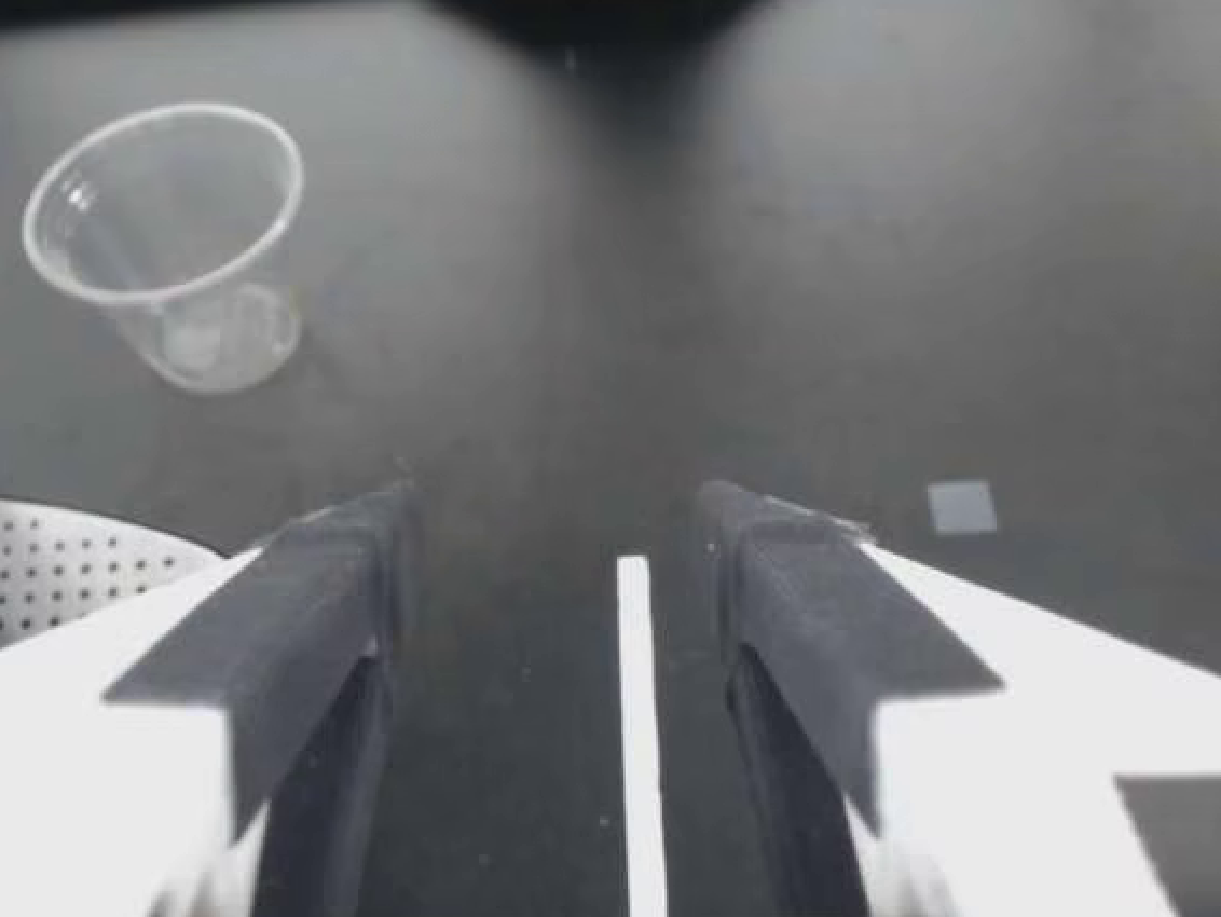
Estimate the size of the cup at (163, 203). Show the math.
Actual size ~ 9.1 cm
Edge pixels: (159, 375), (166, 107)
Size in the image = sqrt((166 - 159)**2 + (375 - 107)**2) = 268 px
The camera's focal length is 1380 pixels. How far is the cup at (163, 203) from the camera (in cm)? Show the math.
Depth = focal length * actual size / size in the image = 1380 * 9.1 / 268 = 46.9 cm
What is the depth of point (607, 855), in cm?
37.5
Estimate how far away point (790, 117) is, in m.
0.54
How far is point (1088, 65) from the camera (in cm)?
53.8
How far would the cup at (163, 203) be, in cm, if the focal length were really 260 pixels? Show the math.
Depth = focal length * actual size / size in the image = 260 * 9.1 / 268 = 8.8 cm
